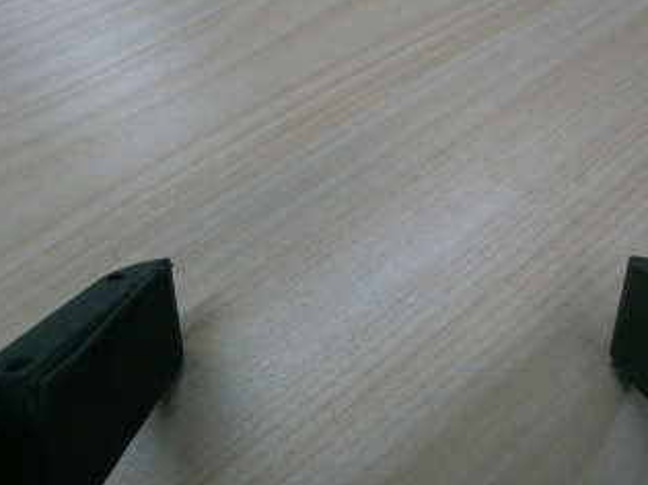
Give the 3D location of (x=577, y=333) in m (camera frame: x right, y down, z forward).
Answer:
(0.061, 0.022, 0.103)

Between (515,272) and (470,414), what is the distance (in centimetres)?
3.7

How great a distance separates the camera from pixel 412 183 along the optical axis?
0.121 meters

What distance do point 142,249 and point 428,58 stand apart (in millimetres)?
102

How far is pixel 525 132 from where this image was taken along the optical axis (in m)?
0.126

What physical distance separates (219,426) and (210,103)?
90 mm

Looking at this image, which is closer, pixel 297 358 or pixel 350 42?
pixel 297 358

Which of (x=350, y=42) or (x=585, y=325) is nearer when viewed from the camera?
(x=585, y=325)

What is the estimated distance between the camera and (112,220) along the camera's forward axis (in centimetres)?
12.2

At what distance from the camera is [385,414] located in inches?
3.87

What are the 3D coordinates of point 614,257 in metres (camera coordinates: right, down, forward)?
(0.075, 0.004, 0.109)

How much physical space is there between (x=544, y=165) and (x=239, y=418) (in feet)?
0.339

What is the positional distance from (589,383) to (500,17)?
11.9cm

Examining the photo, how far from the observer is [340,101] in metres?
0.133

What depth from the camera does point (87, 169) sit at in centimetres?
12.9

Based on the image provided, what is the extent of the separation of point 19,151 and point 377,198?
0.102m

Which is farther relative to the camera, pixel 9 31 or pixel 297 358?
pixel 9 31

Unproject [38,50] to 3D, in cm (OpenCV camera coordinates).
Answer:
(-9.0, -6.1, 14.8)

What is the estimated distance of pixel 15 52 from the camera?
147mm

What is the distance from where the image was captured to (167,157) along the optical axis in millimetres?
129

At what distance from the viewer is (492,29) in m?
0.144
